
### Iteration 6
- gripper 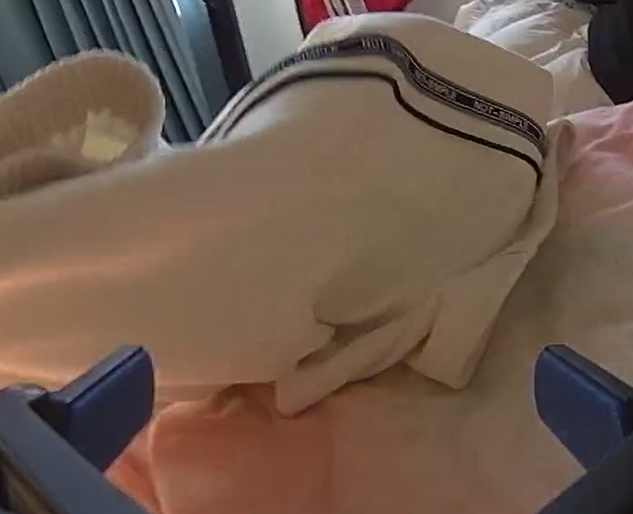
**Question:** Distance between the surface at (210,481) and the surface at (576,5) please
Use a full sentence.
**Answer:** The straight-line distance between the surface at (210,481) and the surface at (576,5) is 1063 millimeters.

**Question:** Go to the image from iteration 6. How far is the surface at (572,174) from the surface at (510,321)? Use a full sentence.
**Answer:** The distance from the surface at (572,174) to the surface at (510,321) is 135 millimeters.

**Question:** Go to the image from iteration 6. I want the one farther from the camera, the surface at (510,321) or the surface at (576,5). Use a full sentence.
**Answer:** For the surface at (510,321) versus the surface at (576,5), the deeper object is the surface at (576,5).


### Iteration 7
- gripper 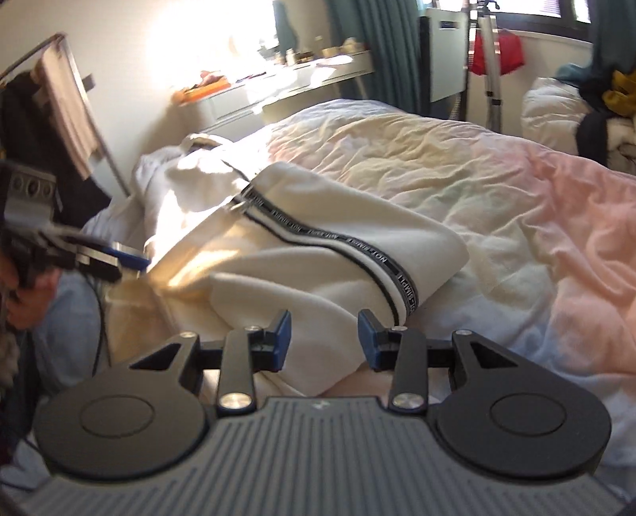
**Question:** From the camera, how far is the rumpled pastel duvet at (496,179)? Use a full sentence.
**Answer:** Measured from the camera, the rumpled pastel duvet at (496,179) is 350 millimeters away.

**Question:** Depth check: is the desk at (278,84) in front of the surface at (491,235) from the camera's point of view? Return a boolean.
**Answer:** False


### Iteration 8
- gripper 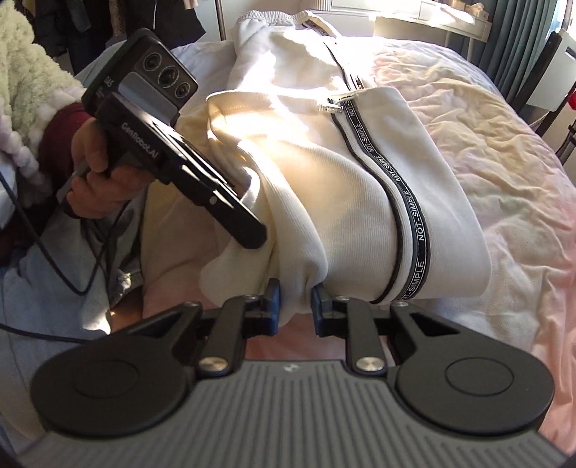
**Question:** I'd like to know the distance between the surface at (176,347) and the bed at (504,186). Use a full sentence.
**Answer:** A string stretched from the surface at (176,347) to the bed at (504,186) would measure 424 millimeters.

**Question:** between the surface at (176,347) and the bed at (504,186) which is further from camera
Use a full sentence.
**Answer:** Between the surface at (176,347) and the bed at (504,186), the object deeper in the scene is the bed at (504,186).

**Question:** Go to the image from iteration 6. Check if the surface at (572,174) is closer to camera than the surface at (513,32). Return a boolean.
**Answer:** True

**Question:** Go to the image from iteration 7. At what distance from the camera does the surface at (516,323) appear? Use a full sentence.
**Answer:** Measured from the camera, the surface at (516,323) is 209 millimeters away.


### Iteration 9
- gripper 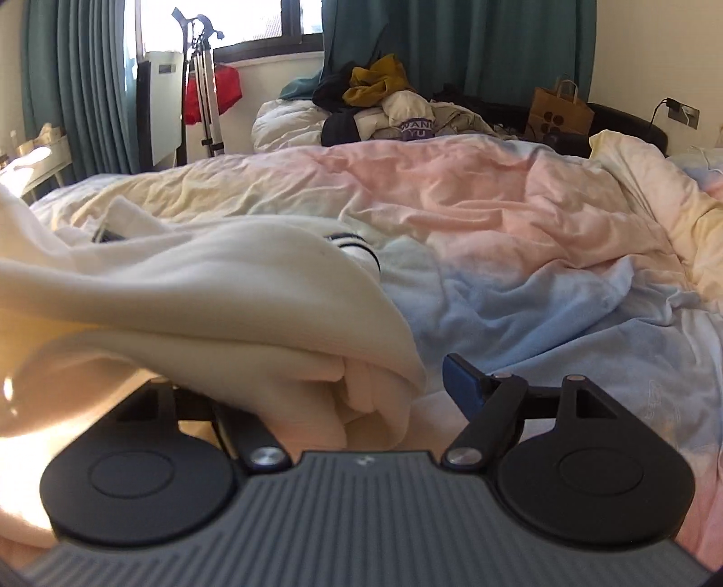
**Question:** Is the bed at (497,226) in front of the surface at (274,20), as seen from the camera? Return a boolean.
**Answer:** True

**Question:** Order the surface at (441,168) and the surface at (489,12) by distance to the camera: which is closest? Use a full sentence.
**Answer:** Weighing the surface at (441,168) against the surface at (489,12) for camera distance, the nearer is the surface at (441,168).

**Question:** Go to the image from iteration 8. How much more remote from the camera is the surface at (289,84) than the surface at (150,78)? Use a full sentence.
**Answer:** How much farther the surface at (289,84) is than the surface at (150,78) from the camera: 187 millimeters.

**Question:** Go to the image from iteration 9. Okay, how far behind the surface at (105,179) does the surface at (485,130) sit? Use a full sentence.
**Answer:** Compared with the surface at (105,179), the surface at (485,130) is farther from the lens by 544 millimeters.

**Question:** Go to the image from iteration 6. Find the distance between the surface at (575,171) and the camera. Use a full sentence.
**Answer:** Relative to the camera, the surface at (575,171) sits at a depth of 441 millimeters.

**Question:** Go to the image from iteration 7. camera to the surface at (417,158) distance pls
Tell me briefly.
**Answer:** The depth of the surface at (417,158) is 465 millimeters.

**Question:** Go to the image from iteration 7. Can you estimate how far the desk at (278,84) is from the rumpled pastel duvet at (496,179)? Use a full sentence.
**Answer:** The segment joining the rumpled pastel duvet at (496,179) and the desk at (278,84) has a length of 1379 millimeters.

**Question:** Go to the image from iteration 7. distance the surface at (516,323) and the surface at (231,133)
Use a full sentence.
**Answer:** The real-world distance between the surface at (516,323) and the surface at (231,133) is approximately 1467 millimeters.

